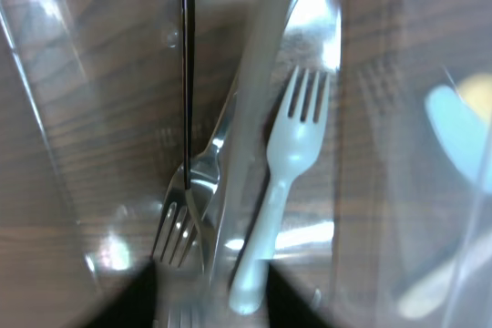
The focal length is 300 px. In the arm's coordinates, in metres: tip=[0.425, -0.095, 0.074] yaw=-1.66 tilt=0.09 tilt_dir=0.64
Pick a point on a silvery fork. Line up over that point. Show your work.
Silvery fork: pixel (192, 196)
Going straight down, the gripper lands at: (219, 171)
Error right in the picture ≈ -0.016 m
Error up in the picture ≈ -0.016 m
Picture right, in the arm's axes = (cos(yaw), sin(yaw)) = (cos(-1.66), sin(-1.66)) = (-0.089, -0.996)
Picture up, in the arm's axes = (-sin(yaw), cos(yaw)) = (0.996, -0.089)
Move = error right × picture right + error up × picture up = -0.016 × (-0.089, -0.996) + (-0.016) × (0.996, -0.089) = (-0.015, 0.017) m
Target = tip + move = (0.425, -0.095) + (-0.015, 0.017) = (0.410, -0.078) m
Distance to move = √((-0.015)² + 0.017²) = 0.023 m
Lined up to begin with (within 0.02 m)? 0.023 ≥ 0.02, so no
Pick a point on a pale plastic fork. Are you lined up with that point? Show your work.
Pale plastic fork: pixel (284, 174)
Going straight down, the gripper lands at: (219, 171)
Error right in the picture ≈ 0.035 m
Error up in the picture ≈ 0.004 m
Picture right, in the arm's axes = (cos(yaw), sin(yaw)) = (cos(-1.66), sin(-1.66)) = (-0.089, -0.996)
Picture up, in the arm's axes = (-sin(yaw), cos(yaw)) = (0.996, -0.089)
Move = error right × picture right + error up × picture up = 0.035 × (-0.089, -0.996) + 0.004 × (0.996, -0.089) = (0.001, -0.035) m
Target = tip + move = (0.425, -0.095) + (0.001, -0.035) = (0.426, -0.130) m
Distance to move = √(0.001² + (-0.035)²) = 0.035 m
Lined up (within 0.02 m)? 0.035 ≥ 0.02, so no
